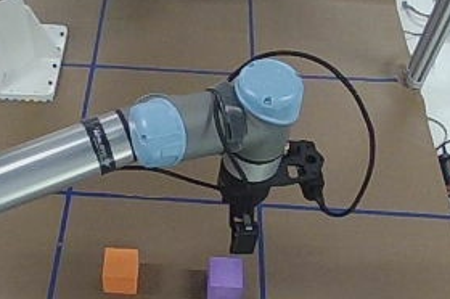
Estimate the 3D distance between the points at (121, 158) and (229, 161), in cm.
13.9
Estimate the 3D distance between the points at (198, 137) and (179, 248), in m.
0.55
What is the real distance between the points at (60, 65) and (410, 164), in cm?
84.9
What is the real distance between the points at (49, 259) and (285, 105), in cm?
65.8
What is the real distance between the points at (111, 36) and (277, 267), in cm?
77.7
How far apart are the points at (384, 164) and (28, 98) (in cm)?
82.7
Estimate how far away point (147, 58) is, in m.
1.50
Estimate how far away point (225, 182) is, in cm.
78.8
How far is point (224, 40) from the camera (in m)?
1.54
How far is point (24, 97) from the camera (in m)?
1.41
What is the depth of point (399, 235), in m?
1.19
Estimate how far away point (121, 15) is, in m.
1.60
